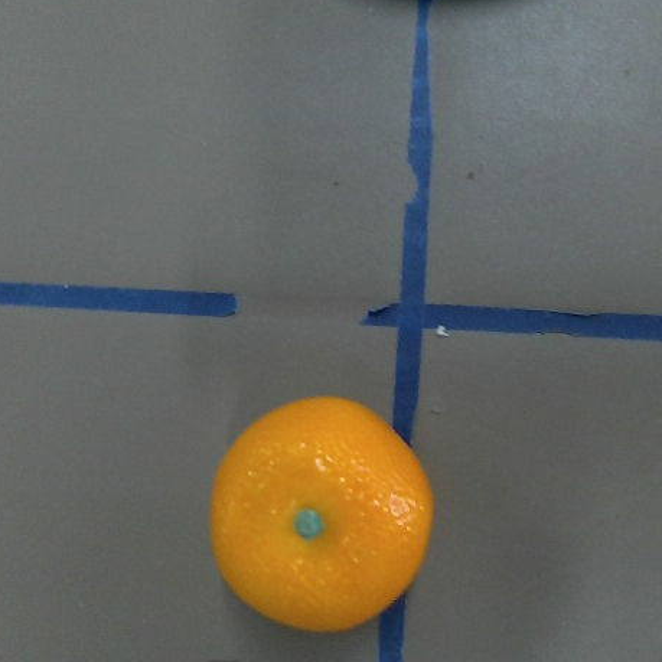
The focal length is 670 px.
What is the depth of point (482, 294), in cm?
26.4
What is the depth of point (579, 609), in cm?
25.1
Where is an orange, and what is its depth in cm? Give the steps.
Location: (322, 496)
Edge pixels: (244, 433), (394, 599)
Apparent size = sqrt((394 - 244)**2 + (599 - 433)**2) = 224 px
True size ~ 7.4 cm
Distance = focal length * true size / apparent size = 670 * 7.4 / 224 = 22.1 cm
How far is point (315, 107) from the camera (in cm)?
27.7
